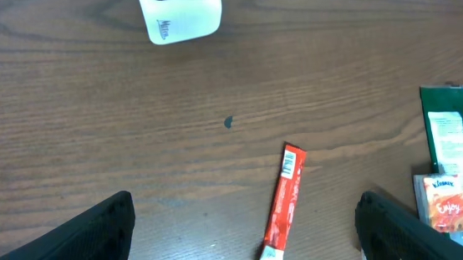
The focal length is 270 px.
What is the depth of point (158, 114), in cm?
32.6
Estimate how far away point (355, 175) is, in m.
0.370
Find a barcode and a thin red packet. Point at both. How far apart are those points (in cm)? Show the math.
Barcode: pixel (289, 156), depth ~ 34.4 cm
Thin red packet: pixel (282, 214), depth ~ 32.7 cm
Offset in the image plane ~ 6.8 cm
Depth offset = 34.4 - 32.7 = 1.7 cm
Total distance = sqrt(offset in the image plane**2 + depth offset**2) = sqrt(6.8**2 + 1.7**2) = 7.0 cm
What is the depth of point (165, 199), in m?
0.309
